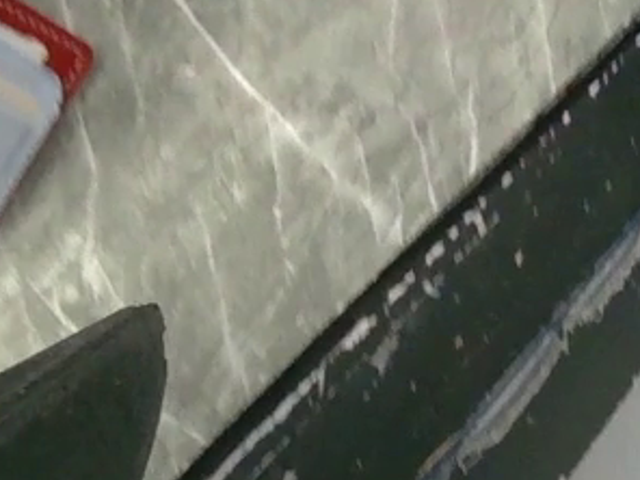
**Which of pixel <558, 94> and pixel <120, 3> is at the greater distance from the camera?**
Pixel <558, 94>.

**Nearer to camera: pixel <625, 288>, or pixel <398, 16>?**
Pixel <398, 16>.

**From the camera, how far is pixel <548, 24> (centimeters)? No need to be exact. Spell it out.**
Thirty-five centimetres.

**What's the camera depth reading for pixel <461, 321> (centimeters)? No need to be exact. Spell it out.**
Thirty-three centimetres.

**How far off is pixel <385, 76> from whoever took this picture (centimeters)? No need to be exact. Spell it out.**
Thirty-one centimetres.

